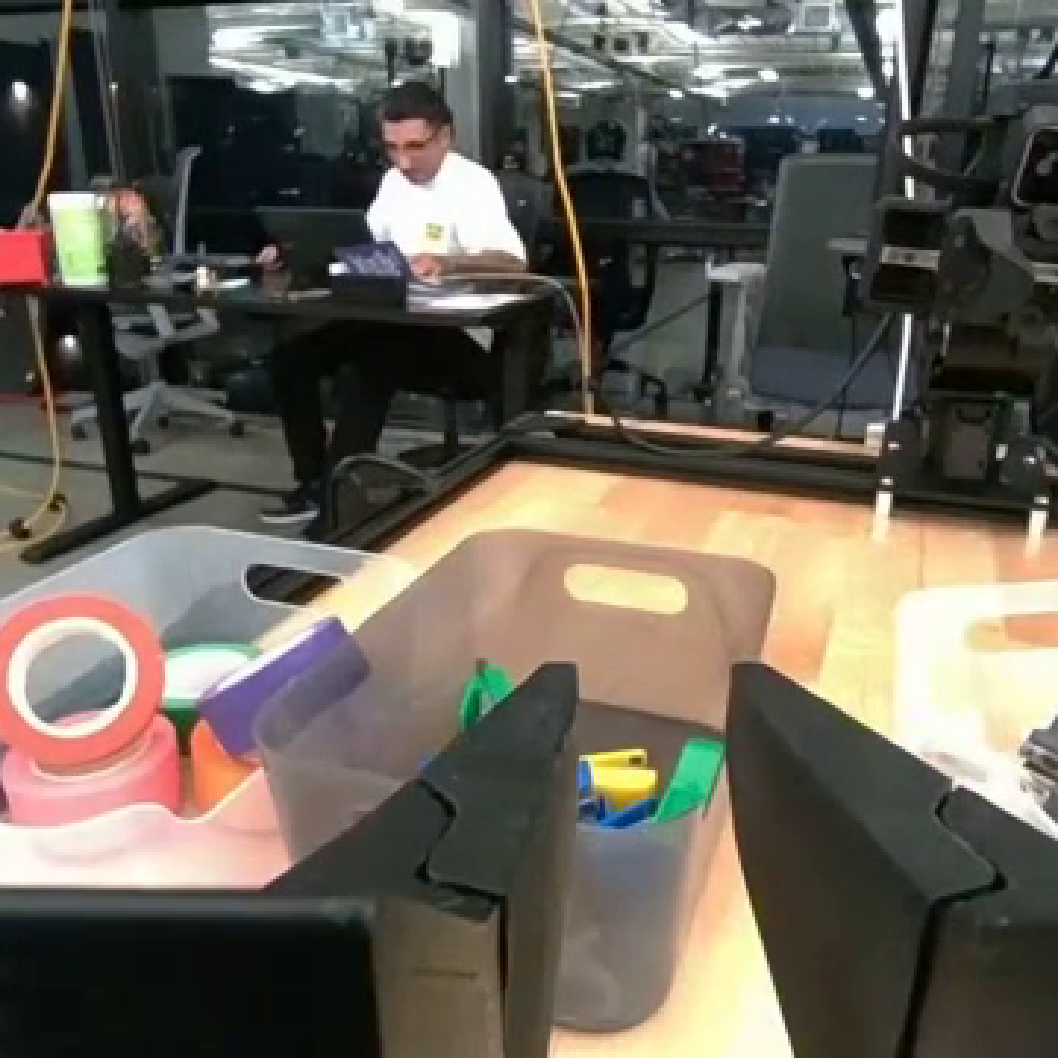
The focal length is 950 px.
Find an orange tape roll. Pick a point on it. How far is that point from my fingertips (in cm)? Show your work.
Where the fingertips would meet: at (649, 704), depth ≈ 11.0 cm
Orange tape roll: at (60, 618), depth ≈ 35.9 cm
Forward = object depth − fingertip depth = 35.9 − 11.0 = 24.9 cm
Right of the fingertips ≈ -20.0 cm
Down from the fingertips ≈ 1.2 cm
Total distance = √(forward² + right² + down²) = √(24.9² + (-20.0)² + 1.2²) = 32.0 cm
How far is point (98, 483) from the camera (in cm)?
340.1
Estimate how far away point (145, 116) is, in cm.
385.0
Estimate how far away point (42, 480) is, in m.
3.428
